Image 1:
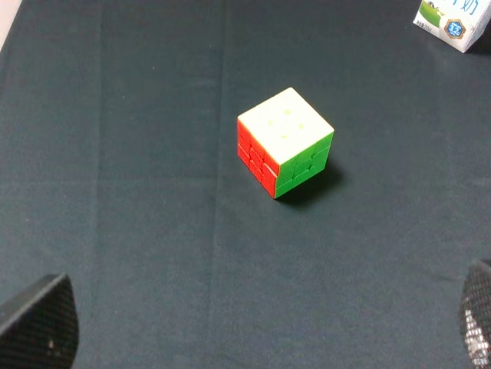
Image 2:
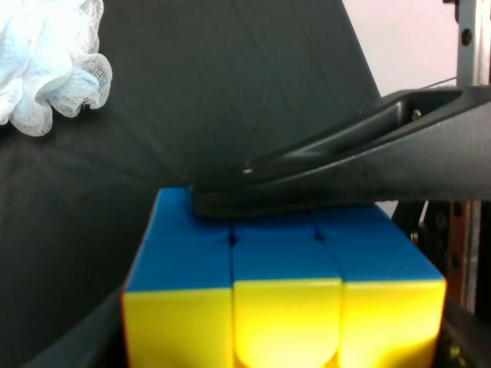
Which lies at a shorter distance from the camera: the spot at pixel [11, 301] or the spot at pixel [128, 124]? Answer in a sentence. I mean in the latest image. Between the spot at pixel [128, 124] and the spot at pixel [11, 301], the nearer to the camera turns out to be the spot at pixel [11, 301].
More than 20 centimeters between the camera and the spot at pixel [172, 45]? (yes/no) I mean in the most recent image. yes
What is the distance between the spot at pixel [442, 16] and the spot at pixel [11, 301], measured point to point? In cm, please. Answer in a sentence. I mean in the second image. The spot at pixel [442, 16] and the spot at pixel [11, 301] are 67.1 centimeters apart.
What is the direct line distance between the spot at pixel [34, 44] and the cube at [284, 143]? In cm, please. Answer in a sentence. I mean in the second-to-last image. The direct distance between the spot at pixel [34, 44] and the cube at [284, 143] works out to 29.9 centimeters.
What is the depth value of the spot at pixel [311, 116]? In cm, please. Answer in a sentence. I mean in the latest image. The spot at pixel [311, 116] has a depth from the camera of 57.5 centimeters.
